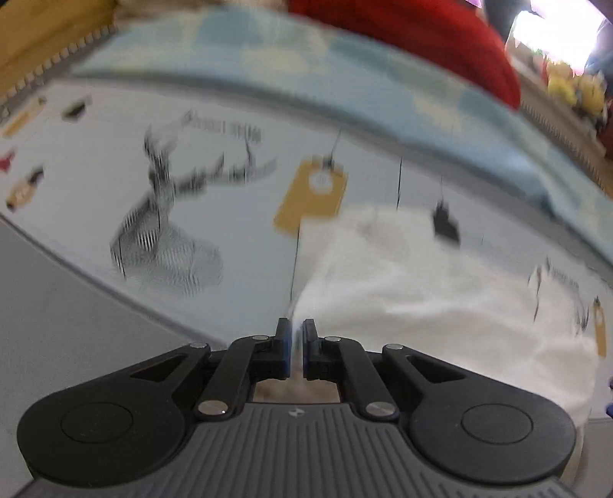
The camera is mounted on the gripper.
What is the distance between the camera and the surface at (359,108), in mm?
400 mm

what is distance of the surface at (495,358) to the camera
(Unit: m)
0.242 m

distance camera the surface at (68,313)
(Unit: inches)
7.7 in

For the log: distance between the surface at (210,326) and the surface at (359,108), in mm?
378 mm

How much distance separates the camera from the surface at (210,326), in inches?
8.7 in

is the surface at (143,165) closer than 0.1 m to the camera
Nope

